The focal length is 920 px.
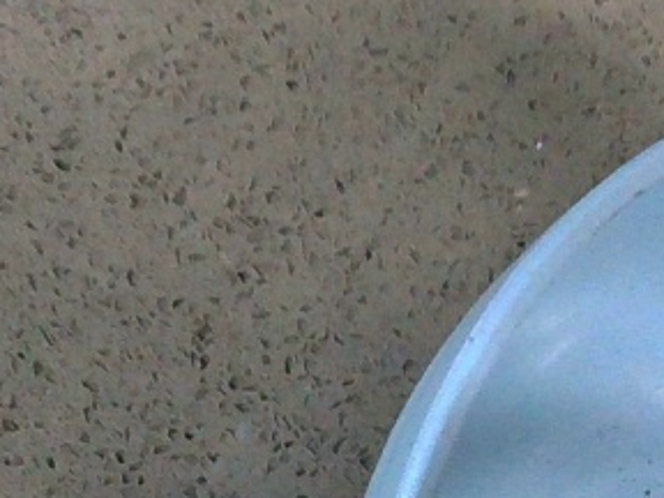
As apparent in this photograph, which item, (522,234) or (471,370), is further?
(522,234)

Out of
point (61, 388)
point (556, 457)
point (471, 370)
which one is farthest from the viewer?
point (61, 388)

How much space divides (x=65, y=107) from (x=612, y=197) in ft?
0.38

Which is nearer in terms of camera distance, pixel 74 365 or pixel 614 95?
pixel 74 365

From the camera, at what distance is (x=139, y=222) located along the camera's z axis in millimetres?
169

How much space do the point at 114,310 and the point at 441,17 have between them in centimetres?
9.2

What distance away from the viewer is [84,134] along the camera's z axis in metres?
0.17

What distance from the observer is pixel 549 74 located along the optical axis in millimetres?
202

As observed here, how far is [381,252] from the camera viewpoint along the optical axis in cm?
18.0

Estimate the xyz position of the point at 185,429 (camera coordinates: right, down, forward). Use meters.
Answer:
(-0.026, 0.032, 0.160)

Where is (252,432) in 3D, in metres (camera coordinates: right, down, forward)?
(-0.014, 0.033, 0.163)

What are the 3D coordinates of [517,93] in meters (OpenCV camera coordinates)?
(0.038, -0.032, 0.199)

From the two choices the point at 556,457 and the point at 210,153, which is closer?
the point at 556,457

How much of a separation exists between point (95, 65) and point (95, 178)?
0.02 metres

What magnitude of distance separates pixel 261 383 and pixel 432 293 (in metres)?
0.04

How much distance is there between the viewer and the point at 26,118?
169 millimetres

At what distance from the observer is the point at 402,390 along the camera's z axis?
0.17 meters

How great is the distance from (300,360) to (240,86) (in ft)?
0.18

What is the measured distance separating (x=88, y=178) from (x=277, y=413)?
5.5cm

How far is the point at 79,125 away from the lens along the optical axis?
0.561 feet

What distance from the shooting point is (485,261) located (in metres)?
0.19

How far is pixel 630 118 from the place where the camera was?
20.5 cm

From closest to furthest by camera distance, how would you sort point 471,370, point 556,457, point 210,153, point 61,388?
point 471,370 → point 556,457 → point 61,388 → point 210,153
